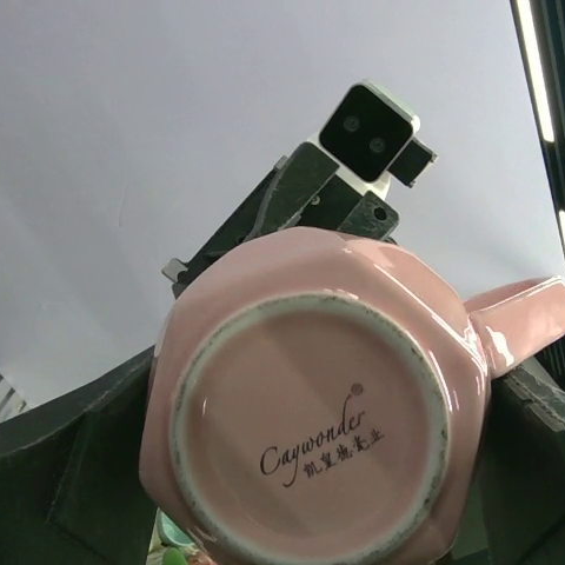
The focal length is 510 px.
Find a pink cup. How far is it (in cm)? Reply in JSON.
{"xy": [327, 364], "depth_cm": 9.6}
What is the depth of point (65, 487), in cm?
7.5
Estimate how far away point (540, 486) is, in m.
0.081
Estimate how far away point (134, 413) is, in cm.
10.1
